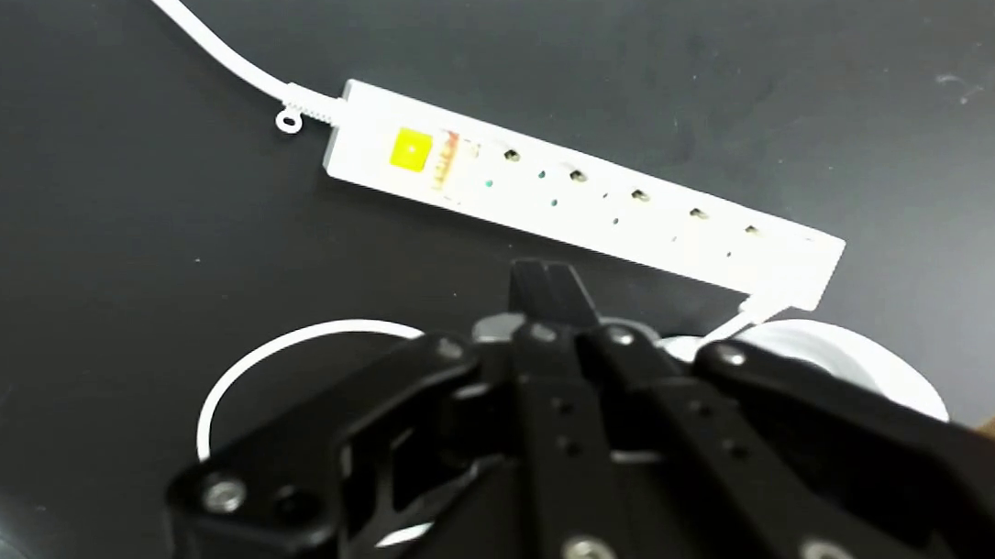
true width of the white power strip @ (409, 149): 5.2 cm.
